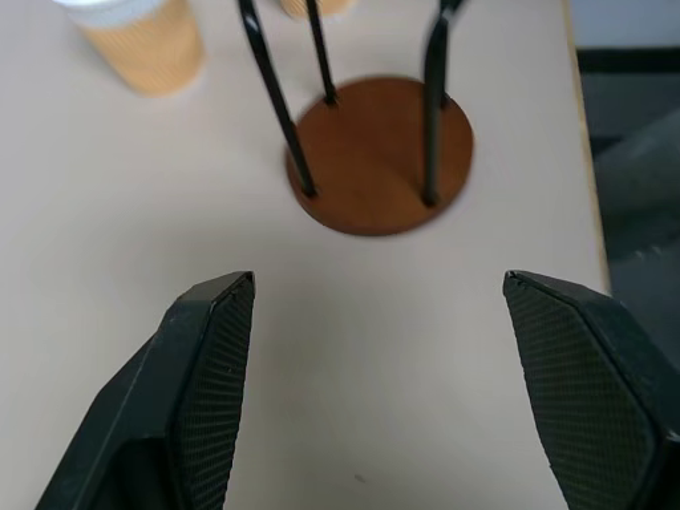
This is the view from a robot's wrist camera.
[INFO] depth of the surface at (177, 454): 62 mm
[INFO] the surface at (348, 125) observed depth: 293 mm
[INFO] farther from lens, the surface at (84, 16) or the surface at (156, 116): The surface at (156, 116)
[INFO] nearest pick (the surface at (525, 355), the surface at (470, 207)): The surface at (525, 355)
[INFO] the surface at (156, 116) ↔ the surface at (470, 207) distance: 203 mm
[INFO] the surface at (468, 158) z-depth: 275 mm
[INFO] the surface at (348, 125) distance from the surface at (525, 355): 217 mm
